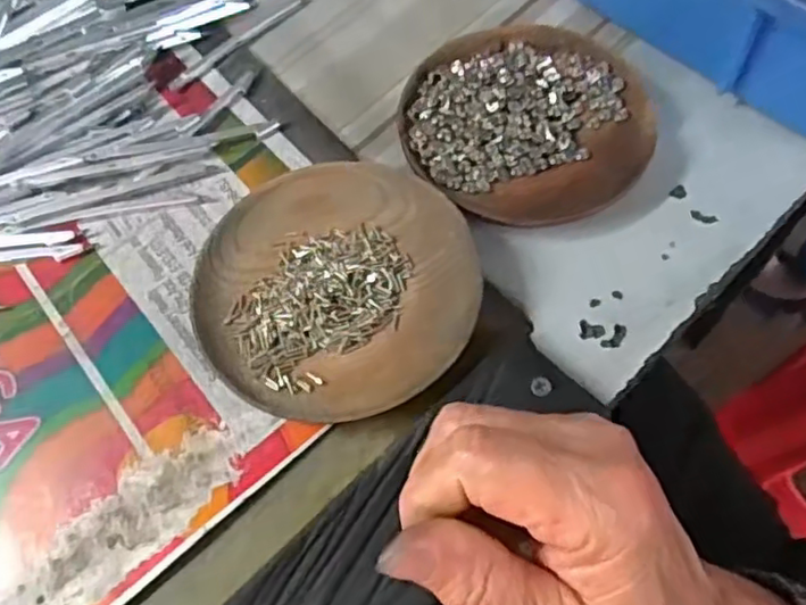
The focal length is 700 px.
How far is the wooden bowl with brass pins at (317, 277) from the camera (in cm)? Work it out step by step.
Endpoints: (188, 294), (483, 292)
Actual size ≈ 12.4 cm
Size in the image = sqrt((483 - 188)^2 + (294 - 292)^2) = 295 px
Distance from the camera = focal length * actual size / size in the image = 700 * 12.4 / 295 = 29.4 cm
